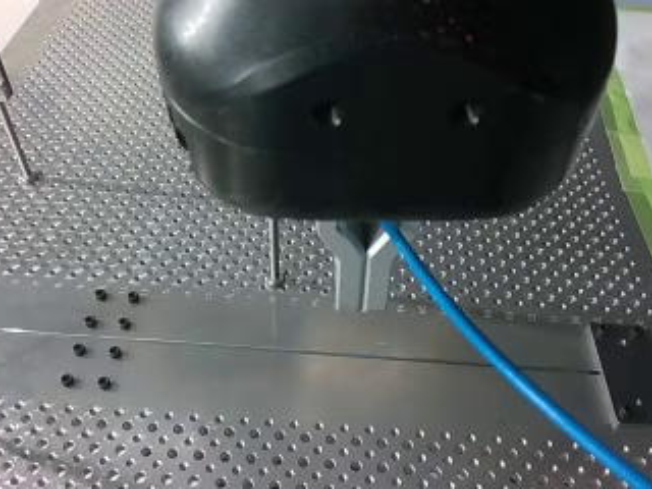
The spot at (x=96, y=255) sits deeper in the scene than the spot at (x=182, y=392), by 99 mm.
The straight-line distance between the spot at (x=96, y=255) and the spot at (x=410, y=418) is 337 mm.
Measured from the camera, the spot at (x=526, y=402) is 513 mm away.
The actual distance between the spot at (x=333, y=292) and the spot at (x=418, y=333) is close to 88 mm.
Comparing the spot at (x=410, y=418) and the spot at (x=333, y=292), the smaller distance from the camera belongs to the spot at (x=410, y=418).
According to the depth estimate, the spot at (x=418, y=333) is 556 mm from the camera.
